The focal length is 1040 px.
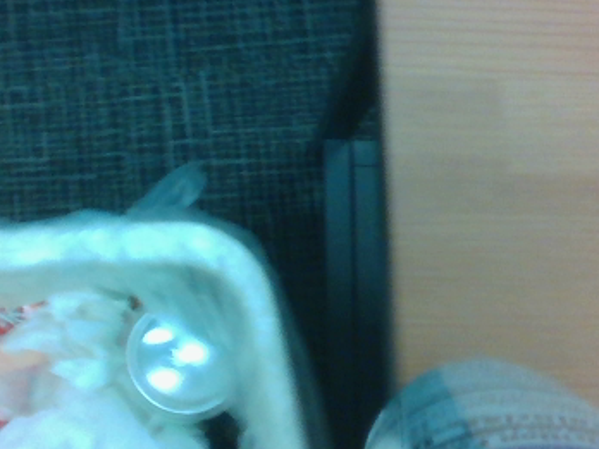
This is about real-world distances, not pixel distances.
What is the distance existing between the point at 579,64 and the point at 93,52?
1.780ft

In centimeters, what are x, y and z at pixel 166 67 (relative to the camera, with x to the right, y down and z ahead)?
(-10.4, -12.2, 80.1)

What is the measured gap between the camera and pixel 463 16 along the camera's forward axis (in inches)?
12.52

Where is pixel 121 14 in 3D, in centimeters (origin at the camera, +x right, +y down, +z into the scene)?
(-13.9, -16.4, 80.0)

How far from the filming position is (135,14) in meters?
0.80

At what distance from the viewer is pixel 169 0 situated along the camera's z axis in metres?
0.80

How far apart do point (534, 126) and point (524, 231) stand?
32mm

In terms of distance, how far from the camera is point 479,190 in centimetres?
32.2

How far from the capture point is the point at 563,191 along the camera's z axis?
32.4cm

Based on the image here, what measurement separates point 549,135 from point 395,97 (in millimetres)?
49

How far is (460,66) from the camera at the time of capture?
1.046ft

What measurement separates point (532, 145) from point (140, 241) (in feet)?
0.61

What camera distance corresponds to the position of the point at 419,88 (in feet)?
1.04

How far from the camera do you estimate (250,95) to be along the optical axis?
2.640 ft

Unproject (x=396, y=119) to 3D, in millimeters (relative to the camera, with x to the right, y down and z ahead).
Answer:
(30, -32, 318)

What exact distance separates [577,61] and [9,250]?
252 millimetres

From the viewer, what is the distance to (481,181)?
1.056 ft
